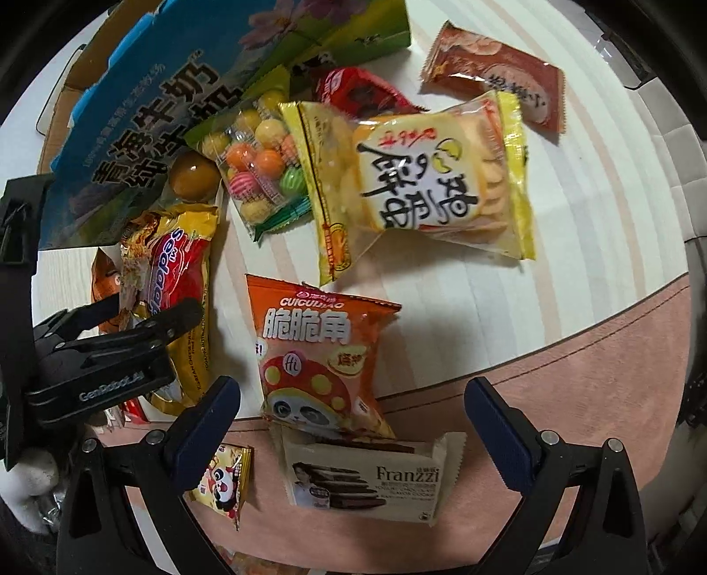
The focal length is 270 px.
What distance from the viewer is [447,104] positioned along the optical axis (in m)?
0.179

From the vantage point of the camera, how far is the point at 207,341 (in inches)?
9.88

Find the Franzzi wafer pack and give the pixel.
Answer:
(371, 480)

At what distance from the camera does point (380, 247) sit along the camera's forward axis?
205mm

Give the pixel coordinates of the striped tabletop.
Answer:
(575,266)

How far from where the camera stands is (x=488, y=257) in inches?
7.28

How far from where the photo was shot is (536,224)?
169 mm

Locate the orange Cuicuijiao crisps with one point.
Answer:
[318, 358]
